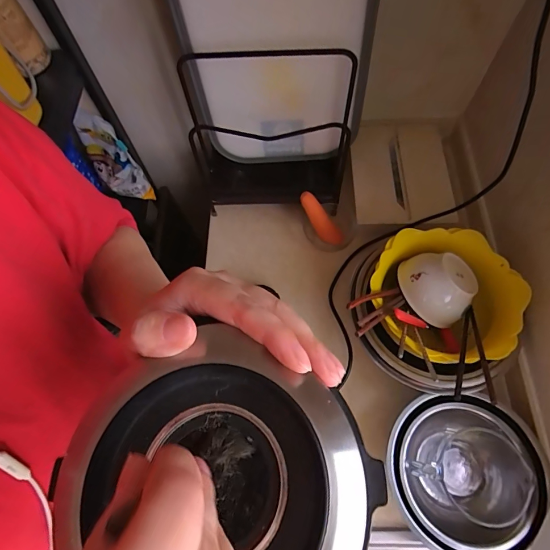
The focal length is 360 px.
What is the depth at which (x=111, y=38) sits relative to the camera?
68.4 cm

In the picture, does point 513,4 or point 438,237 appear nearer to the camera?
point 438,237

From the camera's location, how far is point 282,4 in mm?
460

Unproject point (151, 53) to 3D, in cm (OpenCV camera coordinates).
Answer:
(-22.9, -41.1, 66.3)

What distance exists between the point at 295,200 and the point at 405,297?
0.969ft

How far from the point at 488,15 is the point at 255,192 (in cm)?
57.8

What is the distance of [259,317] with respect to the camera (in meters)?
0.18

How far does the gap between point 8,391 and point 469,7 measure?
0.93 meters

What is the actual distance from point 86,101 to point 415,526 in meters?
0.97

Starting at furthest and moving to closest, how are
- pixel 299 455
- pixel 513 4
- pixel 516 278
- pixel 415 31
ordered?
pixel 415 31 > pixel 513 4 > pixel 516 278 > pixel 299 455

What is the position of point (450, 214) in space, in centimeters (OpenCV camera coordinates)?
(32.9, -11.4, 67.2)

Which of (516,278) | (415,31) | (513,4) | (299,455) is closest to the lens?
(299,455)

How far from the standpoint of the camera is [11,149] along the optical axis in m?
0.24

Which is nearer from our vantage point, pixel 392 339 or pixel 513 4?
pixel 392 339

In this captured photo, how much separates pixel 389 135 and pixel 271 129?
11.06 inches

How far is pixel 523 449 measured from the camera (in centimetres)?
51.8

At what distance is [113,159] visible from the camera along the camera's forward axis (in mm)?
825

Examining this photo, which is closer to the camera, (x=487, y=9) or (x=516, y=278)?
(x=516, y=278)

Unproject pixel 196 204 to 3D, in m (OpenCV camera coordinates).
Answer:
(-0.224, -0.202, 1.025)

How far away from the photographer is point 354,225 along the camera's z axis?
2.342 feet

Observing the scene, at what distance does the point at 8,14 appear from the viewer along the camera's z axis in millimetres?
547

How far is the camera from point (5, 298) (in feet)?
0.75

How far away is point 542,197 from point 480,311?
26.9cm
